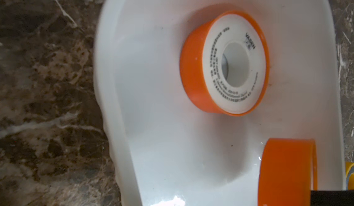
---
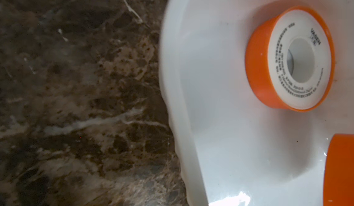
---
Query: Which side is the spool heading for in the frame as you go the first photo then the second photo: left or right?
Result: Right.
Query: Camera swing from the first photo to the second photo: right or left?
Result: Left.
